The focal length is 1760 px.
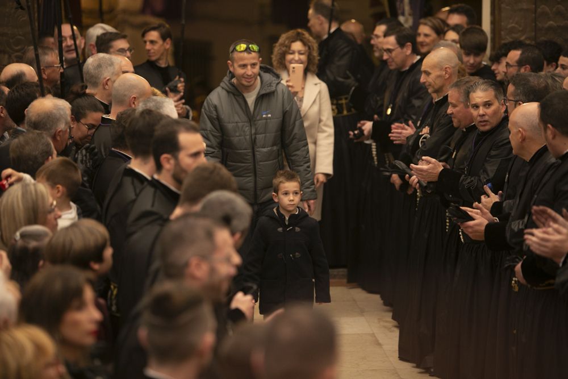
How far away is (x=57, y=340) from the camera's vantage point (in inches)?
221

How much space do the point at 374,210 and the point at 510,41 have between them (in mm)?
2472

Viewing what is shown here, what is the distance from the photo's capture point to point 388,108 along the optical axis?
1496 cm

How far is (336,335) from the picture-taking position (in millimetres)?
4877

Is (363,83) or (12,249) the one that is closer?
(12,249)

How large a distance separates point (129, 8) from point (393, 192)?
6867 mm

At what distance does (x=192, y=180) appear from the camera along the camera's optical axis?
22.3 feet

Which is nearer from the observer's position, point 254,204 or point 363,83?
point 254,204

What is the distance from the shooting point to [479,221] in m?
9.73

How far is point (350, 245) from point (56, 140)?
22.5 feet

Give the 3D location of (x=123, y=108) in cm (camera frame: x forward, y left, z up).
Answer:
(1073, 98, 49)

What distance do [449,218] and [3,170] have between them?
3107 millimetres

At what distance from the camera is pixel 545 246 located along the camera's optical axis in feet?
26.1

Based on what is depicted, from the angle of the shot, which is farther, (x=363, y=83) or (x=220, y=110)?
(x=363, y=83)

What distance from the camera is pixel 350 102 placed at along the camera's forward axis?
16.5m

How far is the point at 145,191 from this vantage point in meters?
7.51

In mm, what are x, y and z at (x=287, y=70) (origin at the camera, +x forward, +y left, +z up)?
(15243, -32, 1033)

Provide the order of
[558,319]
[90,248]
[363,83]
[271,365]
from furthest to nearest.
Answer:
[363,83] → [558,319] → [90,248] → [271,365]

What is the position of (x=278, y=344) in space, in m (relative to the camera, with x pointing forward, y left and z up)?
(4.77, 0.01, -0.42)

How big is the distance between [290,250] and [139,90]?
149cm

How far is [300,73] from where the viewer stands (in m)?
14.9

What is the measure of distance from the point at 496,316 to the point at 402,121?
4.47 meters

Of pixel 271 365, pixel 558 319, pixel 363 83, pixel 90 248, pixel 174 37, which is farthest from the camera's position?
pixel 174 37
